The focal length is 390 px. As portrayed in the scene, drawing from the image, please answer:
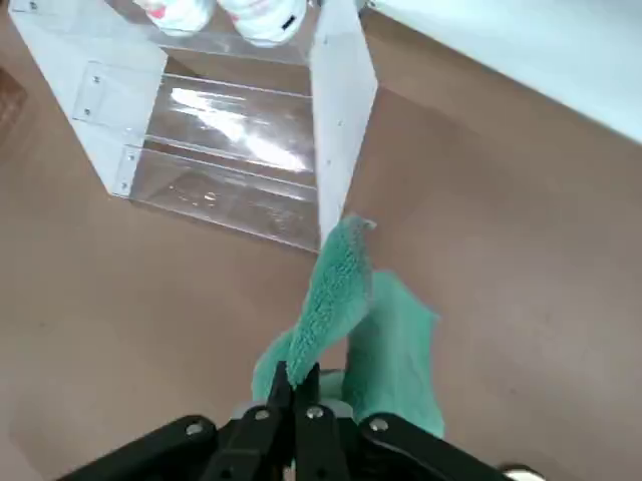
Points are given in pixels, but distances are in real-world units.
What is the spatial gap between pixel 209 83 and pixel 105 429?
21.54 inches

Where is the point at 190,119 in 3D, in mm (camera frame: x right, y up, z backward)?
(-200, 186, -586)

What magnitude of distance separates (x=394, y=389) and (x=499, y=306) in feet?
1.11

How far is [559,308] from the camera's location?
0.43m

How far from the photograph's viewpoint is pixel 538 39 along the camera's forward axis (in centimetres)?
46.3

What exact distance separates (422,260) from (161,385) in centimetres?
41.5

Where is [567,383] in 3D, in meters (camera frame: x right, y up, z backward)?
(0.270, -0.156, -0.424)

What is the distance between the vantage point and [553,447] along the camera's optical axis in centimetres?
42.3

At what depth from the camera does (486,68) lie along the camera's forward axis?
0.47 meters

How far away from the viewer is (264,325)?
52.8cm

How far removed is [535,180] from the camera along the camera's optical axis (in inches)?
17.73

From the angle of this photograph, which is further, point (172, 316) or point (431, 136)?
point (172, 316)

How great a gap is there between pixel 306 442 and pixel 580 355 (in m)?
0.45

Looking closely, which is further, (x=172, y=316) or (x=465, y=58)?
(x=172, y=316)

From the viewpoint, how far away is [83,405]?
23.57 inches

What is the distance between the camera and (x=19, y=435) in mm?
627

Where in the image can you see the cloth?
(352, 331)

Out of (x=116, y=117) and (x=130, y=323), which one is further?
(x=130, y=323)
